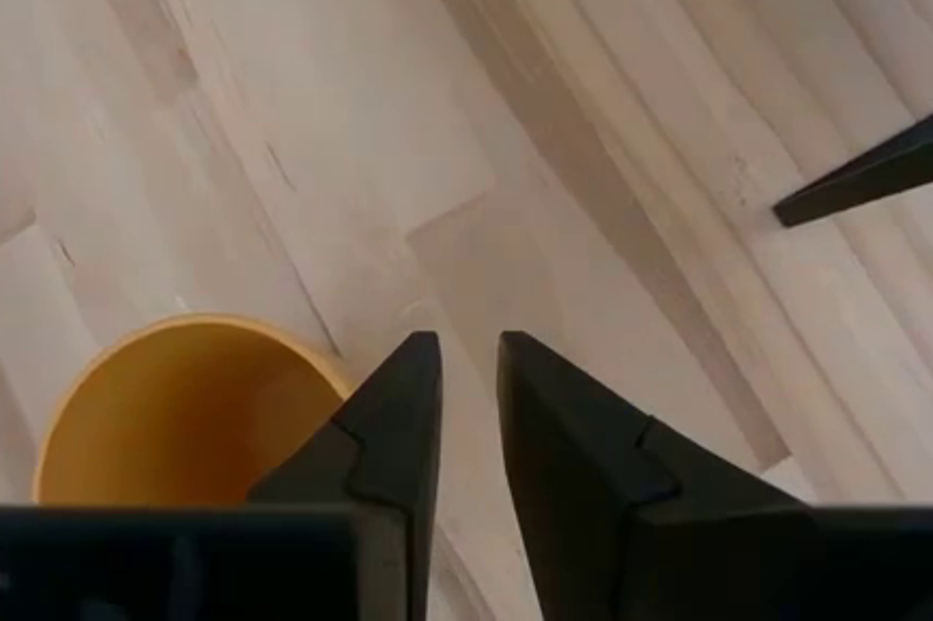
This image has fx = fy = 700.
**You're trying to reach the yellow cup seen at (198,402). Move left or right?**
Left!

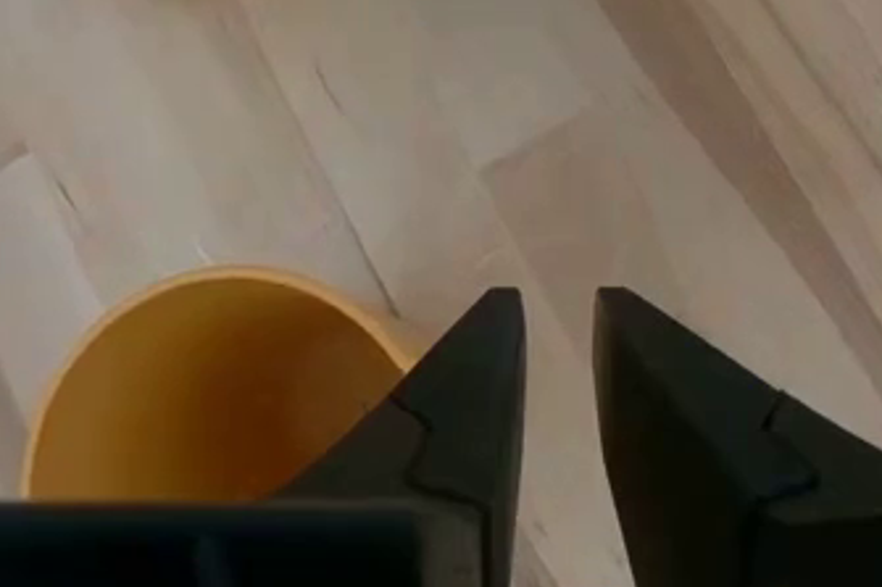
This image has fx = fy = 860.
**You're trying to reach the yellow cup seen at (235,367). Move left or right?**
Left!

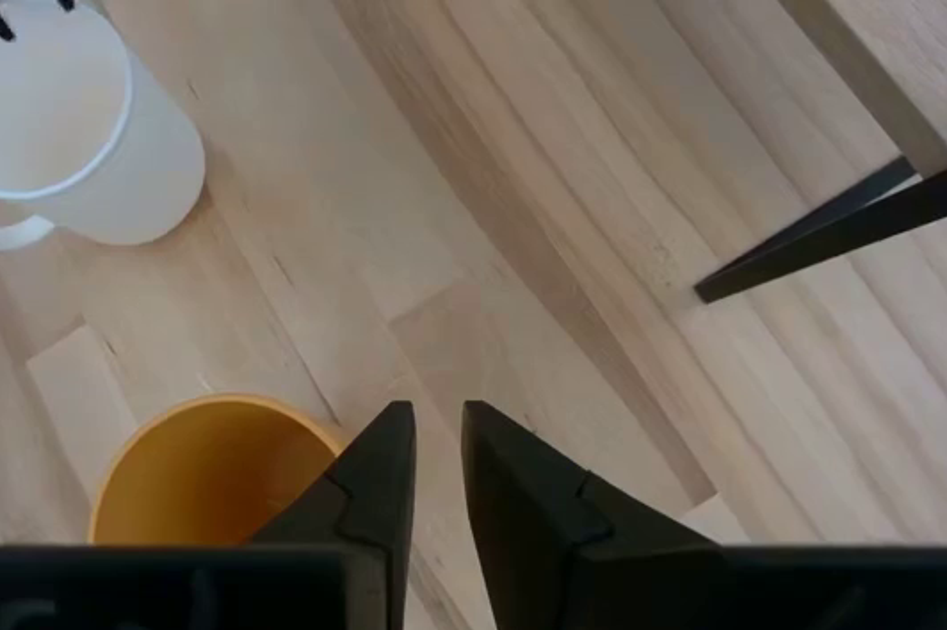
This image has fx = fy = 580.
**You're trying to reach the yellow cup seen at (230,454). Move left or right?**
Left!

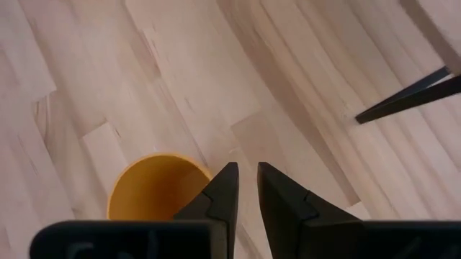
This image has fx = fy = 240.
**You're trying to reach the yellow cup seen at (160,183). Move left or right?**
Left!

